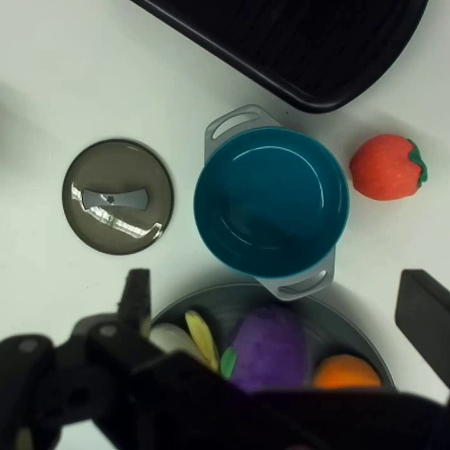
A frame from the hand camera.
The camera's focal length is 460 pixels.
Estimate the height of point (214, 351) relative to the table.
1.4 inches
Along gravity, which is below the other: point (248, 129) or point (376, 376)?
point (376, 376)
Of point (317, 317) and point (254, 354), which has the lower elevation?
point (317, 317)
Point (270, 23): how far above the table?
0.0 inches
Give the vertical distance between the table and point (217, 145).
3.1 inches
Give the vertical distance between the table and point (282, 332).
2.3 inches
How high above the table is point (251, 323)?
2.2 inches
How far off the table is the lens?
16.6 inches
